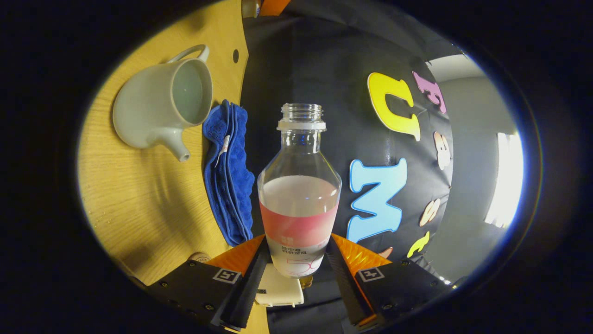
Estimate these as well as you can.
> Of point x=358, y=157 and point x=292, y=228, is the latter farther from the camera?
Nope
> Roughly how far is point x=255, y=130 from point x=186, y=134 in the actual scene? Round it.
12 in
> Depth reading at point x=353, y=68? Round it.
18 in
> From the camera's point of view, which is nearer: point x=186, y=134 or point x=229, y=113?
Point x=186, y=134
> Estimate depth: point x=195, y=197. Round it.
7 in
> point x=255, y=130 further than 10 in from cam
Yep
